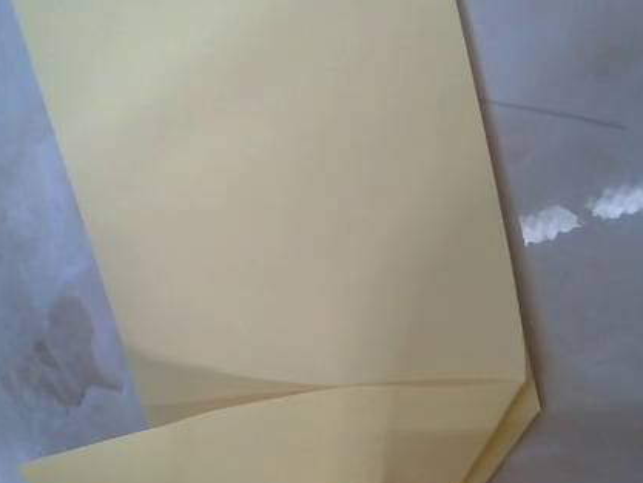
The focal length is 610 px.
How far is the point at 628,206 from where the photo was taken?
61 mm

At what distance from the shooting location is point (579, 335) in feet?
0.218

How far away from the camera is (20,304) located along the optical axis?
17.5 cm

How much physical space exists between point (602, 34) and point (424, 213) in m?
0.029

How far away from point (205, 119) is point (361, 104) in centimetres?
3.2

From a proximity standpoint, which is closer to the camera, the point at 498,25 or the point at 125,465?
the point at 498,25

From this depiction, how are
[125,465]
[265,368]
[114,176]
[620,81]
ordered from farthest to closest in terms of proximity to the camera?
[125,465] → [114,176] → [265,368] → [620,81]

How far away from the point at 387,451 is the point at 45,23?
11.1cm

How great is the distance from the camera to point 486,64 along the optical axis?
0.070 metres

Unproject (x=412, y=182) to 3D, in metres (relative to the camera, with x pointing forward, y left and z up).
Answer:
(0.078, -0.012, 0.007)

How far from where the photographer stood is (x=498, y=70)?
0.226ft

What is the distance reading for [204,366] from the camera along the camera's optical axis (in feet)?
0.385

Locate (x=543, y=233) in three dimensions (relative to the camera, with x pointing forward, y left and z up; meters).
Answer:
(0.068, -0.026, 0.001)

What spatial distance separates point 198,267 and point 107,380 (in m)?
0.054

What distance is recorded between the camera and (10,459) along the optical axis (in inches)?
8.27

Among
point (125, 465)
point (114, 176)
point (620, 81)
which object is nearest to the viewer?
point (620, 81)

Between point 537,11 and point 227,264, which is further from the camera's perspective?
point 227,264

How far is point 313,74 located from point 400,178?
0.064 ft

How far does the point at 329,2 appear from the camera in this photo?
0.269ft

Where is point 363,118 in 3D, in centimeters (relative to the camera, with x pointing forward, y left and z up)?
(8.1, -0.6, 1.6)

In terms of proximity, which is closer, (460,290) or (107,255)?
(460,290)

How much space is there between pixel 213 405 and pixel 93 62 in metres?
0.070

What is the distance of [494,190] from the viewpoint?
2.78 inches
